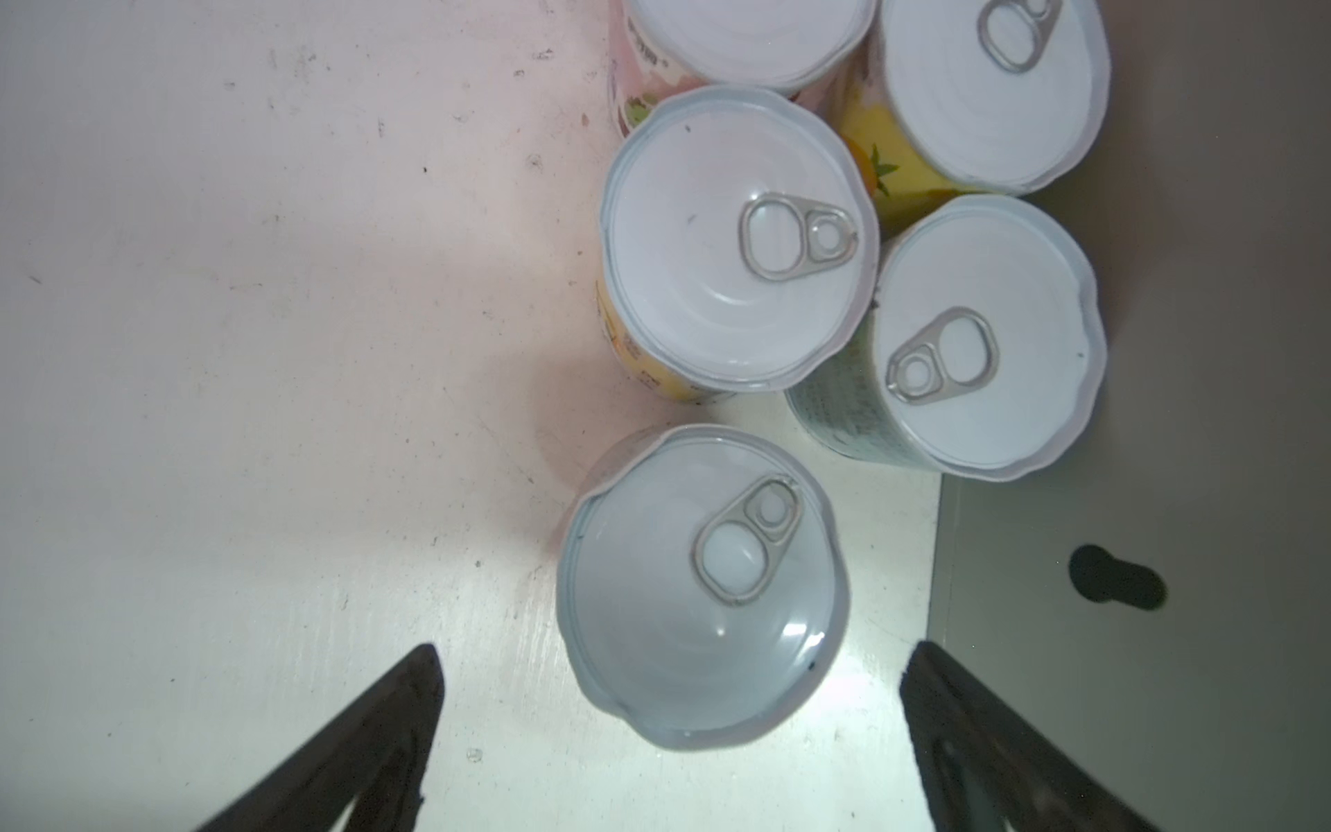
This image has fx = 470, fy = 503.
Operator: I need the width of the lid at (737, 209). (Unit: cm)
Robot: 7.2
